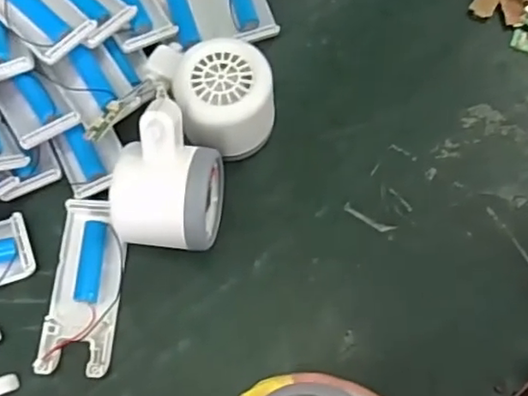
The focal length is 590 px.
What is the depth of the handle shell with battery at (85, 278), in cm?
35.4
